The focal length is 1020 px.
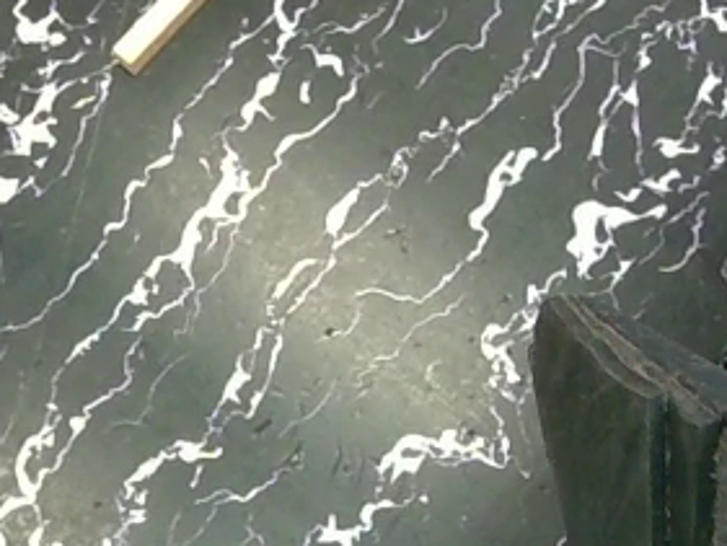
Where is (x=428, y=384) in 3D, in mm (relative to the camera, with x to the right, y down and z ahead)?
(32, 55, 520)

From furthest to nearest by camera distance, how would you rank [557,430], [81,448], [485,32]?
[485,32], [81,448], [557,430]

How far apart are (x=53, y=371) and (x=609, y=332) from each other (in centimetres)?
41.5

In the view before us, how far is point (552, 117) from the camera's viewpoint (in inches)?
21.03

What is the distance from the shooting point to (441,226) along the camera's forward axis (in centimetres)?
52.4

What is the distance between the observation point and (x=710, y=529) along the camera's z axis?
0.095 metres

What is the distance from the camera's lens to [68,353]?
19.62 inches

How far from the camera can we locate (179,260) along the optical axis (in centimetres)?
50.7

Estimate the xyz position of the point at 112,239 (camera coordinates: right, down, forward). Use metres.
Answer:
(-0.126, -0.017, 0.503)

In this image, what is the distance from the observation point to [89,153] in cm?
50.4

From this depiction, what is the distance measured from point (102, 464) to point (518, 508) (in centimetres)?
20.7

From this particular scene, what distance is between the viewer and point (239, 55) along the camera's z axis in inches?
20.29

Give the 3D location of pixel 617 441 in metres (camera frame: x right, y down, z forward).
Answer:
(0.028, 0.019, 0.118)

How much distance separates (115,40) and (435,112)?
169mm

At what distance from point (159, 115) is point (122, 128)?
0.064 feet

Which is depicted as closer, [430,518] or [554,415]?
[554,415]

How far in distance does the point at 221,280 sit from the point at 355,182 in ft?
0.277

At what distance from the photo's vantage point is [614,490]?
120 mm

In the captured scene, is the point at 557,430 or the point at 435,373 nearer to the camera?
the point at 557,430

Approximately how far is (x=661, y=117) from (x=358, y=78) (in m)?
0.161

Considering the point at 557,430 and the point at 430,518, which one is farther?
the point at 430,518

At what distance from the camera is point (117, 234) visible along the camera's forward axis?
50.4 centimetres

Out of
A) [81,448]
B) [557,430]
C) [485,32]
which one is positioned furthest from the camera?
[485,32]
